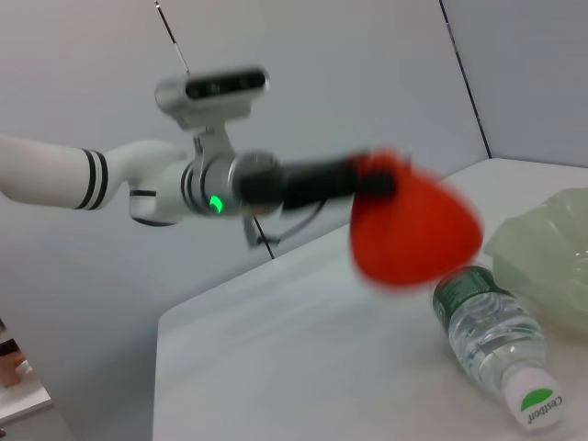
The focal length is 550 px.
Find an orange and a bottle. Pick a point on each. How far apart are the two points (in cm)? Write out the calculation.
Orange: pixel (413, 230), depth ≈ 37.5 cm
Bottle: pixel (491, 341), depth ≈ 36.1 cm
Offset across the image ≈ 8.6 cm
Depth offset = 37.5 - 36.1 = 1.4 cm
Straight-line distance = √(offset across the image² + depth offset²) = √(8.6² + 1.4²) = 8.7 cm
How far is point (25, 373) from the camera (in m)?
1.26
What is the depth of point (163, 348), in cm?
70.3
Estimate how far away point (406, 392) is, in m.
0.43
